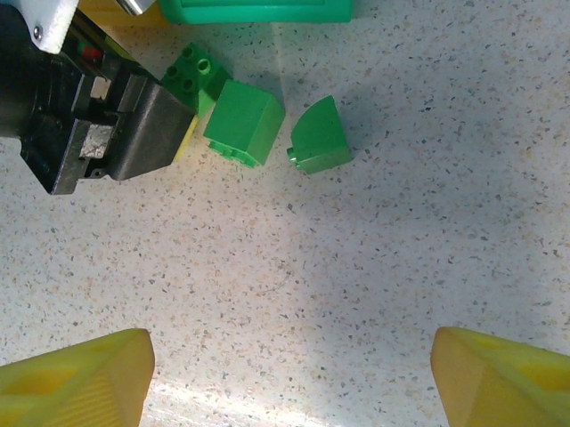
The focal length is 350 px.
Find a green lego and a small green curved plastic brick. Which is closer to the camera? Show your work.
Green lego: pixel (248, 115), depth ≈ 20.4 cm
Small green curved plastic brick: pixel (194, 79), depth ≈ 22.7 cm
Comparison: 20.4 < 22.7
Closer: green lego
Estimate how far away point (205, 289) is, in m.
0.232
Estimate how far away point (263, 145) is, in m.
0.220
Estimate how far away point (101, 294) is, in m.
0.251
